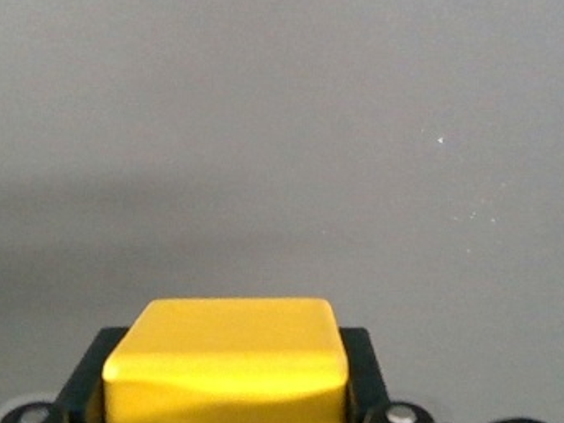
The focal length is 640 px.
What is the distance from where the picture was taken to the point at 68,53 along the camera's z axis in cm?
49.7

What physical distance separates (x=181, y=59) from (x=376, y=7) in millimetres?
160

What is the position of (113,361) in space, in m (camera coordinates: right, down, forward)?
(-0.035, 0.031, 0.133)

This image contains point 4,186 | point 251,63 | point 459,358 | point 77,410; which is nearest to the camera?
point 77,410

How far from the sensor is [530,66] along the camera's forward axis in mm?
504

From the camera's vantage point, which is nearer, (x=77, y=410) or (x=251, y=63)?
(x=77, y=410)

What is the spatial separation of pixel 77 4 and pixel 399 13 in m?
0.255

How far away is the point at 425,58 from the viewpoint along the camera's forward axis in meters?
0.501

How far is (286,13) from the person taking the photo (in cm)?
48.8

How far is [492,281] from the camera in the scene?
56.8 centimetres

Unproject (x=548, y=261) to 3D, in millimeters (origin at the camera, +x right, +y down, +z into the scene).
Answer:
(230, 42, 562)

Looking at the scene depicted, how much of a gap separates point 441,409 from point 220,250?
254 mm

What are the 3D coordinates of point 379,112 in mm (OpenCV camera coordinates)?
(79, -82, 516)

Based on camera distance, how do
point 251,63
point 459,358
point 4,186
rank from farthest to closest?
point 459,358, point 4,186, point 251,63

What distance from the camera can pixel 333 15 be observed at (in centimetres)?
48.9

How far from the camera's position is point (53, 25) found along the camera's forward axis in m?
0.489

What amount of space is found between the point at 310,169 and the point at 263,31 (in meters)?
0.120

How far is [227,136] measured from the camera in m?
0.522

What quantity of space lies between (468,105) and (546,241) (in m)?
0.141

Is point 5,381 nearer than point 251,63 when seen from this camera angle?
No

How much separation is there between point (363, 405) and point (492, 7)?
438 mm

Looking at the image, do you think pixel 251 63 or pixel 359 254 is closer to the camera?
pixel 251 63

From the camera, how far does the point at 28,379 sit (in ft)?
1.962
